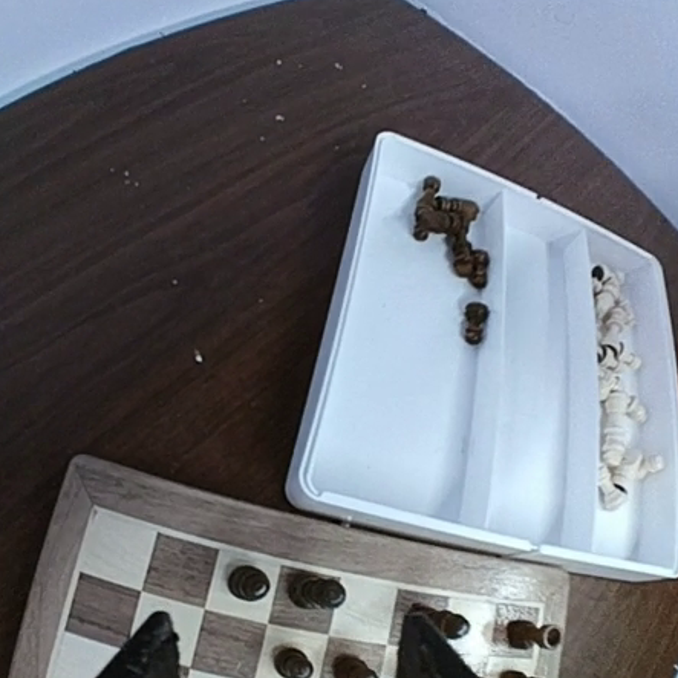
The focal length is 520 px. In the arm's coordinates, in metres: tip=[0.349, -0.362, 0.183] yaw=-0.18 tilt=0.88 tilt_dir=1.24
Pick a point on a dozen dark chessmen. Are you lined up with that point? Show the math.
Dozen dark chessmen: at (311, 593)
Where the gripper would land if lowered vertically: (232, 616)
Gap right in the picture ≈ 0.033 m
Gap up in the picture ≈ 0.012 m
Picture right, in the arm's axes = (cos(yaw), sin(yaw)) = (cos(-0.18), sin(-0.18)) = (0.984, -0.179)
Picture up, in the arm's axes = (-sin(yaw), cos(yaw)) = (0.179, 0.984)
Move = gap right · picture right + gap up · picture up = 0.033 · (0.984, -0.179) + 0.012 · (0.179, 0.984) = (0.035, 0.006) m
New position = tip + move = (0.349, -0.362) + (0.035, 0.006) = (0.384, -0.356) m
Length of the move = √(0.035² + 0.006²) = 0.036 m
Lined up (within 0.02 m)? 0.036 ≥ 0.02, so no
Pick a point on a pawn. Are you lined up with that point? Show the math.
Pawn: at (247, 582)
Where the gripper would land if lowered vertically: (232, 616)
Gap right in the picture ≈ 0.005 m
Gap up in the picture ≈ 0.016 m
Picture right, in the arm's axes = (cos(yaw), sin(yaw)) = (cos(-0.18), sin(-0.18)) = (0.984, -0.179)
Picture up, in the arm's axes = (-sin(yaw), cos(yaw)) = (0.179, 0.984)
Move = gap right · picture right + gap up · picture up = 0.005 · (0.984, -0.179) + 0.016 · (0.179, 0.984) = (0.008, 0.015) m
New position = tip + move = (0.349, -0.362) + (0.008, 0.015) = (0.357, -0.347) m
Length of the move = √(0.008² + 0.015²) = 0.017 m
Lined up (within 0.02 m)? 0.017 < 0.02, so yes
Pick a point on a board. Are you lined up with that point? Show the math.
Board: at (138, 544)
Where the gripper would land if lowered vertically: (232, 616)
Gap right in the picture ≈ -0.047 m
Gap up in the picture ≈ 0.032 m
Picture right, in the arm's axes = (cos(yaw), sin(yaw)) = (cos(-0.18), sin(-0.18)) = (0.984, -0.179)
Picture up, in the arm's axes = (-sin(yaw), cos(yaw)) = (0.179, 0.984)
Move = gap right · picture right + gap up · picture up = -0.047 · (0.984, -0.179) + 0.032 · (0.179, 0.984) = (-0.041, 0.040) m
New position = tip + move = (0.349, -0.362) + (-0.041, 0.040) = (0.308, -0.322) m
Length of the move = √((-0.041)² + 0.040²) = 0.057 m
Lined up (within 0.02 m)? 0.057 ≥ 0.02, so no
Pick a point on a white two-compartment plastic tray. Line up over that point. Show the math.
White two-compartment plastic tray: at (444, 440)
Where the gripper would land if lowered vertically: (232, 616)
Gap right in the picture ≈ 0.125 m
Gap up in the picture ≈ 0.101 m
Picture right, in the arm's axes = (cos(yaw), sin(yaw)) = (cos(-0.18), sin(-0.18)) = (0.984, -0.179)
Picture up, in the arm's axes = (-sin(yaw), cos(yaw)) = (0.179, 0.984)
Move = gap right · picture right + gap up · picture up = 0.125 · (0.984, -0.179) + 0.101 · (0.179, 0.984) = (0.141, 0.077) m
New position = tip + move = (0.349, -0.362) + (0.141, 0.077) = (0.490, -0.285) m
Length of the move = √(0.141² + 0.077²) = 0.161 m
Lined up before moving (within 0.02 m)? 0.161 ≥ 0.02, so no
